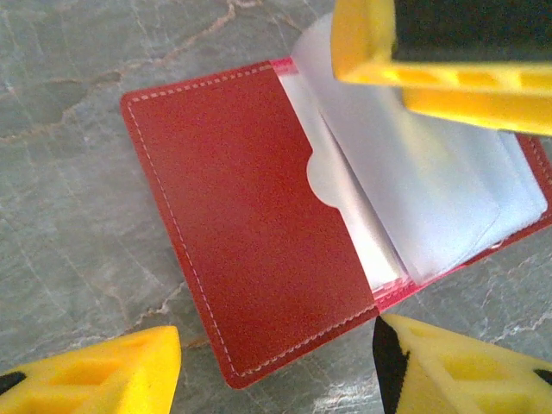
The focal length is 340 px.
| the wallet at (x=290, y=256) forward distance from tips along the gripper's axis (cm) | 3 |
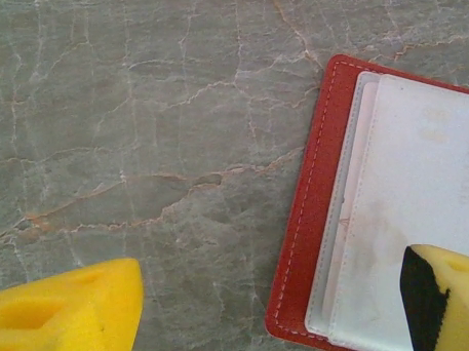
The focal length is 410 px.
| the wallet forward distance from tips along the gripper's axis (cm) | 6 |
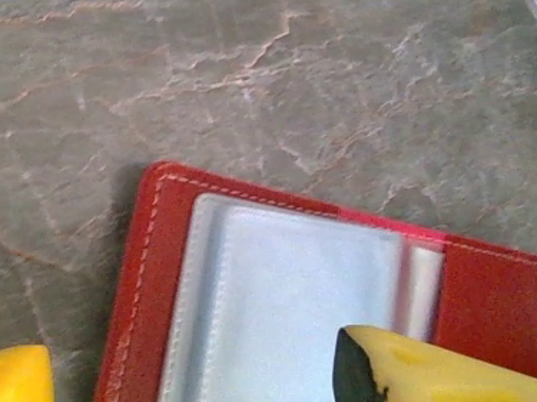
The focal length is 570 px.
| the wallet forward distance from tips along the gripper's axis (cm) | 3 |
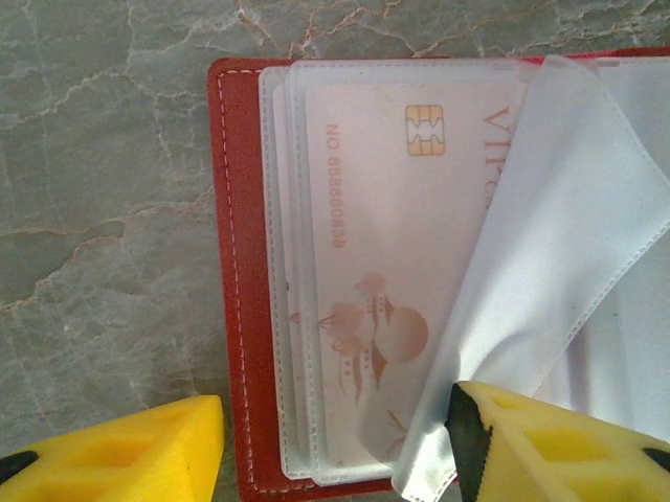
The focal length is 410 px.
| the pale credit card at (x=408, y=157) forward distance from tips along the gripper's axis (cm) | 2 |
